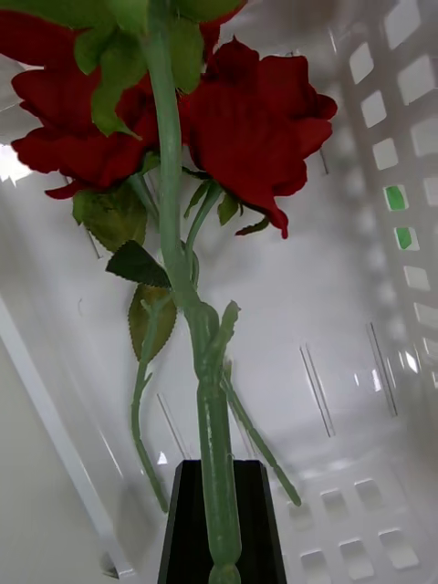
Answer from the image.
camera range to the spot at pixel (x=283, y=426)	259 millimetres
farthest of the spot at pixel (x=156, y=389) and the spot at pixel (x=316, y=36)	The spot at pixel (x=156, y=389)
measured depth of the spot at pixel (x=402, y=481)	245 millimetres
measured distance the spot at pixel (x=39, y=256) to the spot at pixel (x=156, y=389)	121 millimetres
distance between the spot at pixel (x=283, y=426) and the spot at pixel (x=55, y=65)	252 millimetres
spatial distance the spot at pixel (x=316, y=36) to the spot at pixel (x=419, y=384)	232 millimetres
